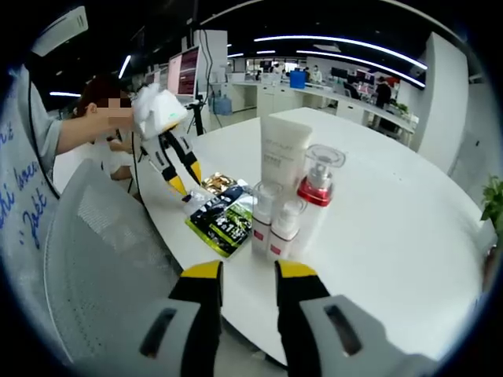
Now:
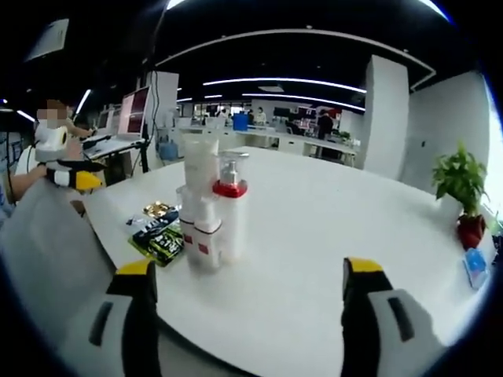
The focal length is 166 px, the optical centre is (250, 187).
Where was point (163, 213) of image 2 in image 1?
[224, 188]
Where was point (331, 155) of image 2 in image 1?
[388, 126]
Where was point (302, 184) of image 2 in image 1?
[367, 165]
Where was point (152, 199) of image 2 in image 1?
[211, 171]
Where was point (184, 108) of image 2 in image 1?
[235, 63]
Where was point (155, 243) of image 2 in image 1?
[216, 226]
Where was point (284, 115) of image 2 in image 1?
[341, 76]
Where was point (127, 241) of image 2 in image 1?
[184, 222]
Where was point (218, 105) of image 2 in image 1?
[272, 61]
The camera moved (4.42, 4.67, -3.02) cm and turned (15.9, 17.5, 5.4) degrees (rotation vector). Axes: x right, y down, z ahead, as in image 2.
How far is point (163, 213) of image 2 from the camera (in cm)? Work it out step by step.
In image 1: (224, 188)
Lens distortion: too large to triangulate
Depth by eye ≈ 34.1 cm
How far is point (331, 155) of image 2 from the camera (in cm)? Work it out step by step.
In image 1: (388, 126)
Lens distortion: too large to triangulate
Depth by eye ≈ 284.6 cm
